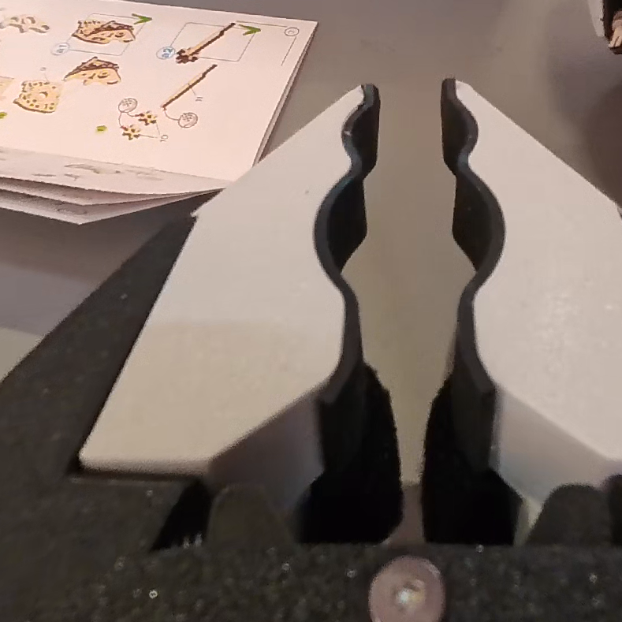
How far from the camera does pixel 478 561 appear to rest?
0.057 metres

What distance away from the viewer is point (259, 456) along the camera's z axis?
72 mm

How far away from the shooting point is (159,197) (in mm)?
186

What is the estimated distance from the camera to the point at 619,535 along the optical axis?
0.213 feet

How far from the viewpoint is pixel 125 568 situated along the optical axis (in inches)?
2.44

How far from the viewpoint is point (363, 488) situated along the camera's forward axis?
0.615ft

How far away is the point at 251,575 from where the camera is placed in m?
0.059

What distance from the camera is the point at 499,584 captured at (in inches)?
2.18

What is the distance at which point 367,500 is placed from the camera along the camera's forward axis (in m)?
0.187
